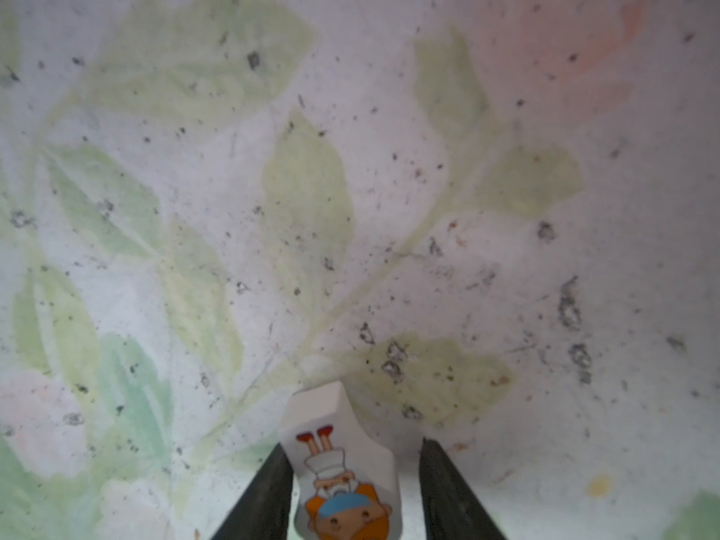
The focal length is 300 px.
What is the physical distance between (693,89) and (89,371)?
0.182 metres

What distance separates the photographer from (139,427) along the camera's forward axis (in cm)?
9.8

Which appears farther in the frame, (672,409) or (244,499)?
(672,409)

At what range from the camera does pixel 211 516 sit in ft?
0.340

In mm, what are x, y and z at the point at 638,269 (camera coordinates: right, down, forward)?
(76, 0, 84)

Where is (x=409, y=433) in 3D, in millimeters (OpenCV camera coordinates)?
(16, 49, 95)

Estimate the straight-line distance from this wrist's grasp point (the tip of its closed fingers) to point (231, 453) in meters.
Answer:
0.042

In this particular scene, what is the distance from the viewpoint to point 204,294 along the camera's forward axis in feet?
0.291

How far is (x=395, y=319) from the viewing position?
0.088 metres

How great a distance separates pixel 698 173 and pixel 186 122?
0.432 feet

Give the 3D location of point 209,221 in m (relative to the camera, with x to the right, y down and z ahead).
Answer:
(-0.042, -0.012, 0.085)

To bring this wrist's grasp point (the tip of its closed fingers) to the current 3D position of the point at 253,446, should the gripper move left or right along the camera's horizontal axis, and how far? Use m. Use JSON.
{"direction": "left", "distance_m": 0.033}

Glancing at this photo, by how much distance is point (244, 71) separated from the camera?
0.078 meters

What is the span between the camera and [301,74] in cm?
7.7

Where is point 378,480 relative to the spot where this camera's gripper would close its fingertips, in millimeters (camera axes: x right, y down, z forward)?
(7, -1, -11)

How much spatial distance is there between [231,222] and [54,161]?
5.0 centimetres

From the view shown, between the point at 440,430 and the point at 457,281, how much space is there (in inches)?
1.80

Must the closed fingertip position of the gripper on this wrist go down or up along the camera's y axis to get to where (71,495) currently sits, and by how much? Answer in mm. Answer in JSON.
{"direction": "down", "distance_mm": 21}

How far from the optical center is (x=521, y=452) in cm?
9.5

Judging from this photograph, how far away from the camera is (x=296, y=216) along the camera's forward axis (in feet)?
0.275

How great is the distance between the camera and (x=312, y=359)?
0.091 metres

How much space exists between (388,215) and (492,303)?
0.038 meters

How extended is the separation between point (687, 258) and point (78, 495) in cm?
20.7

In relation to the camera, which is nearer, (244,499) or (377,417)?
(244,499)
